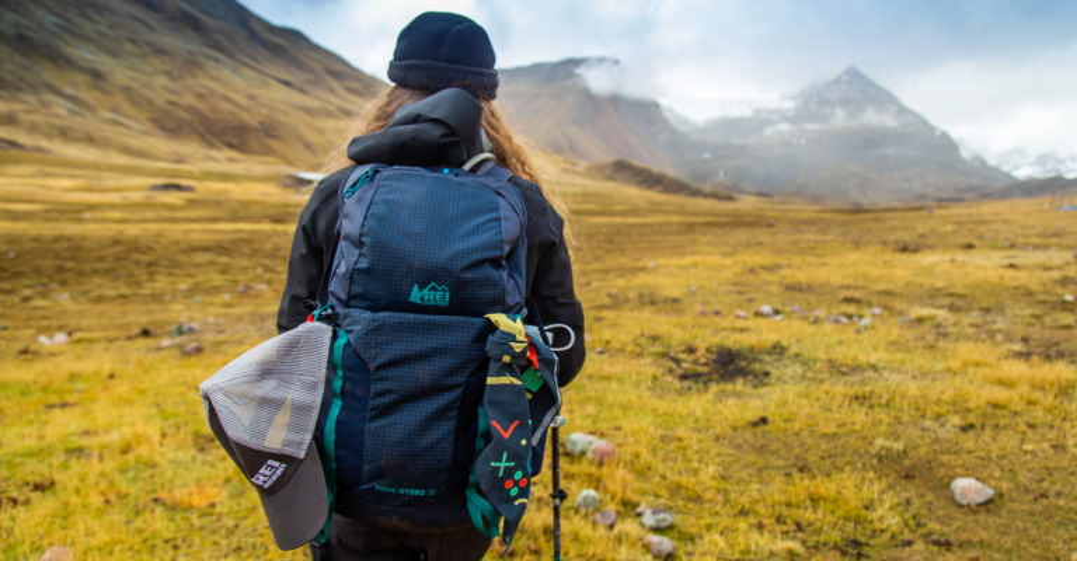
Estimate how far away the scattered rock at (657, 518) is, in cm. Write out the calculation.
Edge pixels: (641, 515), (674, 520)
Real span ≈ 28.0 cm
Span in the image = sqrt((674 - 641)^2 + (520 - 515)^2) = 33 px
Focal length ≈ 520 px
Distance = focal length * real span / span in the image = 520 * 28.0 / 33 = 441.2 cm
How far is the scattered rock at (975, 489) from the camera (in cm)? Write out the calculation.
Edge pixels: (951, 491), (994, 491)
Real span ≈ 35.8 cm
Span in the image = 994 - 951 = 43 px
Distance = focal length * real span / span in the image = 520 * 35.8 / 43 = 432.9 cm
